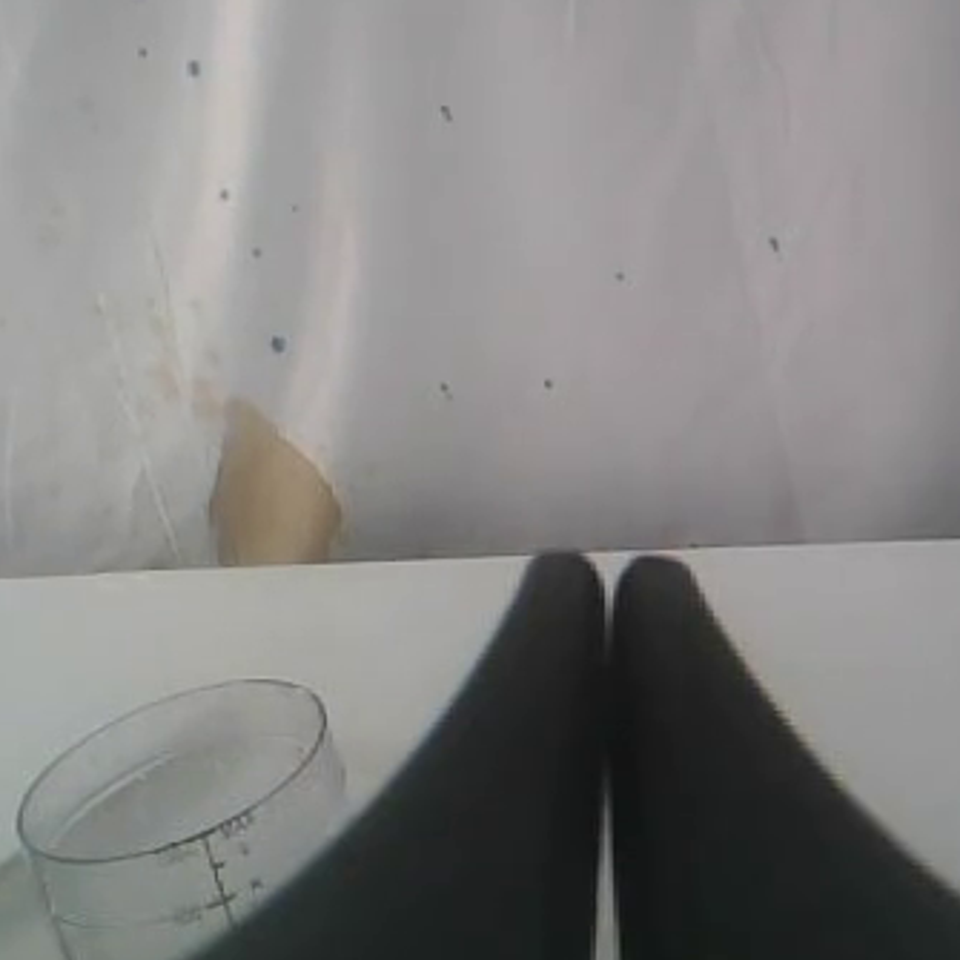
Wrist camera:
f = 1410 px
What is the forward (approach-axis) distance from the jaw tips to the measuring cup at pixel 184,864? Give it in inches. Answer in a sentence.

The axial distance from the jaws to the measuring cup at pixel 184,864 is 9 in.

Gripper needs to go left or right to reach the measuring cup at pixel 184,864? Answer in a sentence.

Aligning the TCP with the measuring cup at pixel 184,864 requires a shift to the left.

